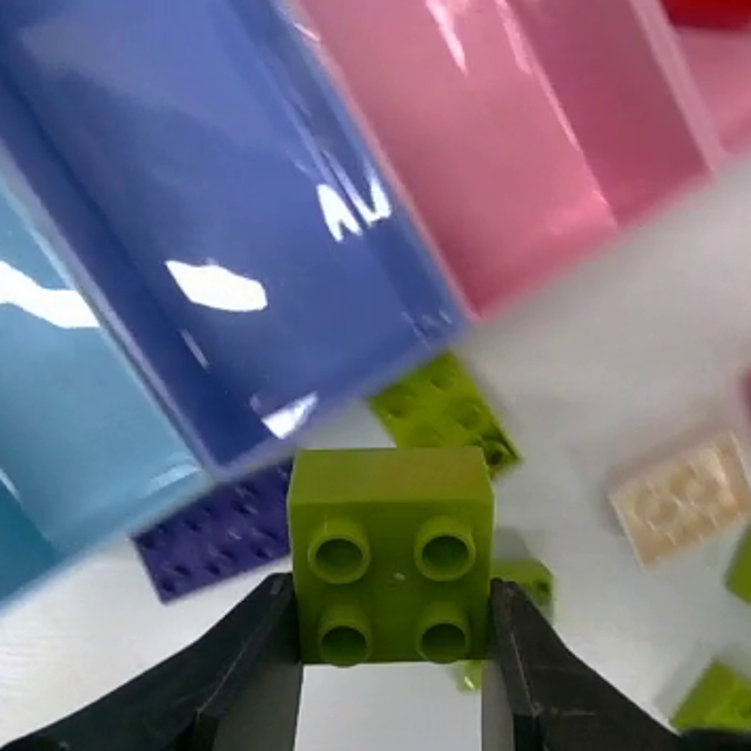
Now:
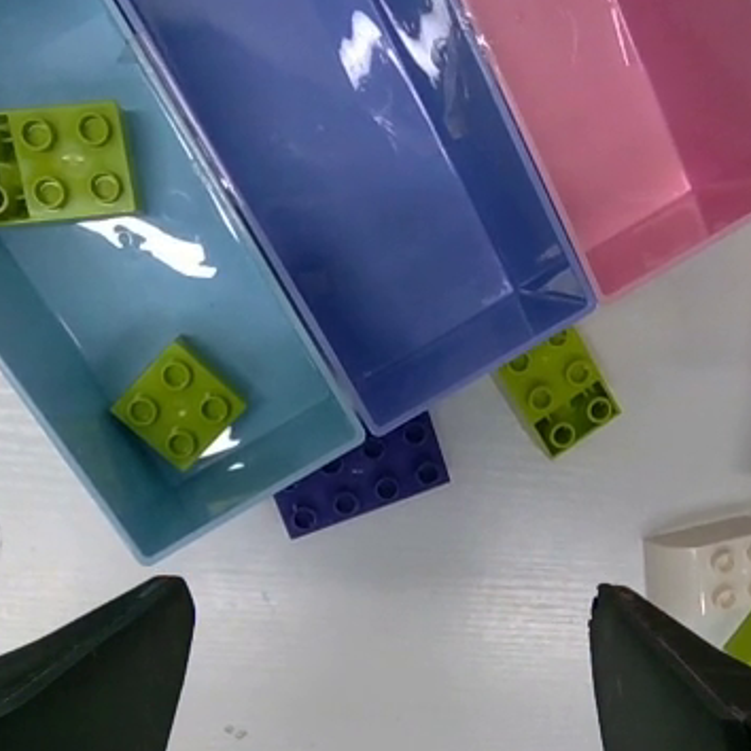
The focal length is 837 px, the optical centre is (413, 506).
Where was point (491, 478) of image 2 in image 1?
hidden
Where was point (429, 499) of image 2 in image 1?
hidden
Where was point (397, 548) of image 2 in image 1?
hidden
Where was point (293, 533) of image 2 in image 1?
[163, 597]
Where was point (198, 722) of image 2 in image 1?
out of view
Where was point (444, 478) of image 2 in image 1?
hidden
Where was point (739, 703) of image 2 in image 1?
on the gripper
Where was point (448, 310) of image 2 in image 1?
[327, 352]
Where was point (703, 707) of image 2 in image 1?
on the gripper
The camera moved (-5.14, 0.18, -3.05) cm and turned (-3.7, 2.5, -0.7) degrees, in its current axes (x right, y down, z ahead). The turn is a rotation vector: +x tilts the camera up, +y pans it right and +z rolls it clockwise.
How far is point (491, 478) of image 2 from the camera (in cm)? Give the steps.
Match in image 1: hidden, so can't triangulate
Estimated depth ≈ 32.2 cm
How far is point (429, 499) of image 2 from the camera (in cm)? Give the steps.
Match in image 1: hidden, so can't triangulate
Estimated depth ≈ 32.0 cm
